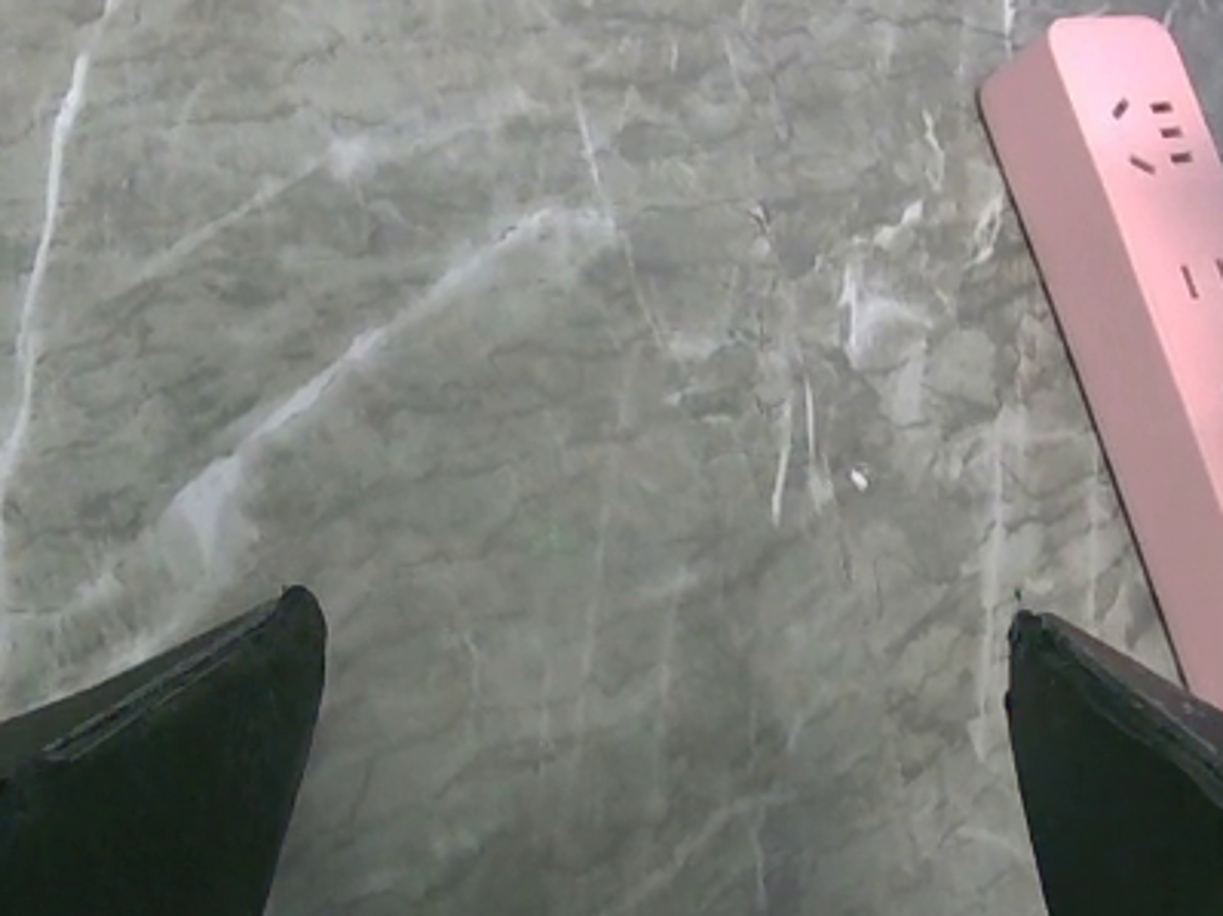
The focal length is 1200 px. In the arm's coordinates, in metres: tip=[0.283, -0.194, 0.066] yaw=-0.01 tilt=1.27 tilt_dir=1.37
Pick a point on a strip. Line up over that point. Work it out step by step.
Strip: pixel (1200, 375)
Where the gripper would land: (504, 691)
Offset right in the picture: about 0.140 m
Offset up in the picture: about 0.076 m
Picture right, in the arm's axes = (cos(yaw), sin(yaw)) = (cos(-0.01), sin(-0.01)) = (1.000, -0.010)
Picture up, in the arm's axes = (-sin(yaw), cos(yaw)) = (0.010, 1.000)
Move = offset right * picture right + offset up * picture up = 0.140 * (1.000, -0.010) + 0.076 * (0.010, 1.000) = (0.141, 0.075) m
New position = tip + move = (0.283, -0.194) + (0.141, 0.075) = (0.424, -0.119) m
Distance to move = sqrt(0.141^2 + 0.075^2) = 0.160 m
Lined up before moving (within 0.02 m)? 0.160 >= 0.02, so no
